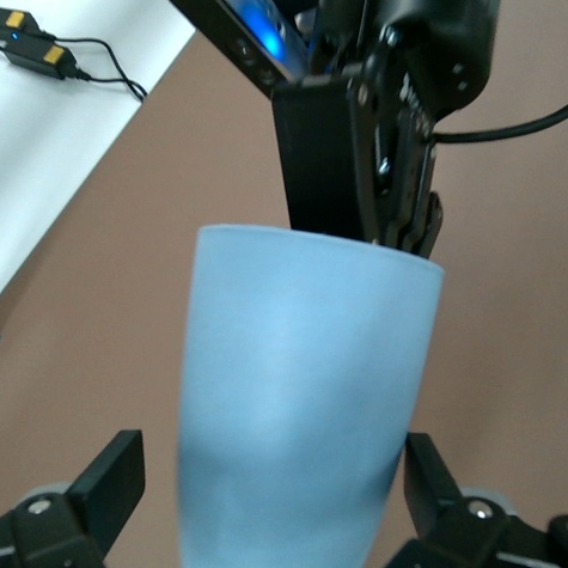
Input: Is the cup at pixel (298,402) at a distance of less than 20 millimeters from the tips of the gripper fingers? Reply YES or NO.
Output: NO
